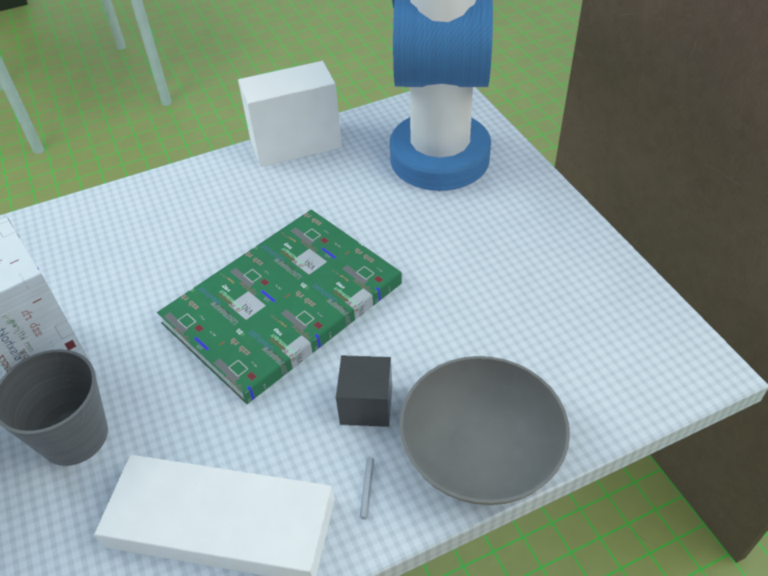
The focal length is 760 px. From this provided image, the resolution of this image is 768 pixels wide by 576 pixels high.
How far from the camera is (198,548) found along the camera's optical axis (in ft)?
2.051

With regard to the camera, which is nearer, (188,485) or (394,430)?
(188,485)

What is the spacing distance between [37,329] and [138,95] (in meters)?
1.729

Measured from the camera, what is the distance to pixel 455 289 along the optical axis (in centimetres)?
83.9

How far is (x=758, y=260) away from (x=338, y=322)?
572mm

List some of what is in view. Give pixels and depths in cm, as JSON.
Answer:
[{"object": "box", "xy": [218, 518], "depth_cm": 64.2}]

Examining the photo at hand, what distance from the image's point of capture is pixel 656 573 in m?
1.266

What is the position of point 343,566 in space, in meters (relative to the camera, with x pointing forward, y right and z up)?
(0.638, -0.034, -0.235)

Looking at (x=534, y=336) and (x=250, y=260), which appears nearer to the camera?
(x=534, y=336)

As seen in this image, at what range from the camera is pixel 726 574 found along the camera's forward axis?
4.135 ft

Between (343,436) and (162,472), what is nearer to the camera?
(162,472)

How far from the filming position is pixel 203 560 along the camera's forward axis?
0.634 meters

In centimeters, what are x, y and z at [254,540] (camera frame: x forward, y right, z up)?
(62.8, -10.8, -20.9)

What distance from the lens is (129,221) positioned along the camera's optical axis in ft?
3.061

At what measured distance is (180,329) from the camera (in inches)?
31.17

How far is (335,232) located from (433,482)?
0.347 metres

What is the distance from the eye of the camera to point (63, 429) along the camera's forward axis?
2.144 ft

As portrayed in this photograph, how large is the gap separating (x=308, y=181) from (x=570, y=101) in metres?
0.524
